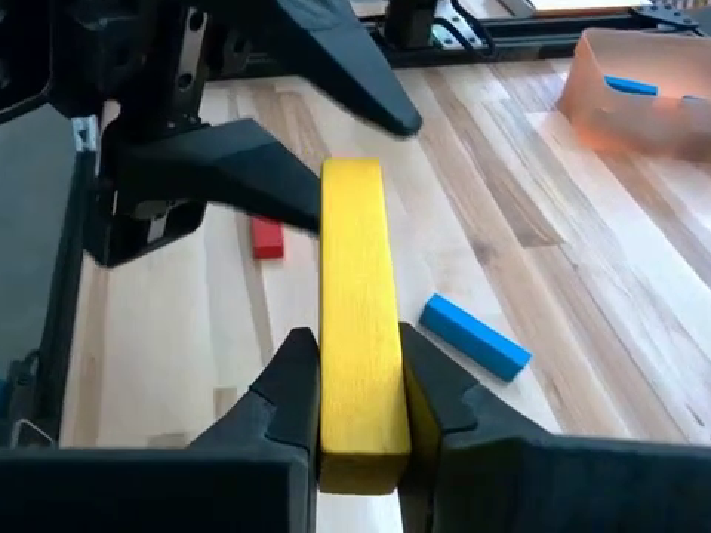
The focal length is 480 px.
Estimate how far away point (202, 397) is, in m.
0.320
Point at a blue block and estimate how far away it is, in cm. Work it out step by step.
Pixel: (448, 320)
Endpoints: (423, 307), (521, 369)
Apparent size = sqrt((521 - 423)^2 + (369 - 307)^2) = 116 px
Physical size ≈ 7.4 cm
Depth = focal length * physical size / apparent size = 480 * 7.4 / 116 = 30.6 cm
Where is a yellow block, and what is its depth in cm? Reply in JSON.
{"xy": [365, 427], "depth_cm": 7.6}
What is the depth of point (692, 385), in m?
0.332
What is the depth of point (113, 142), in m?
0.160
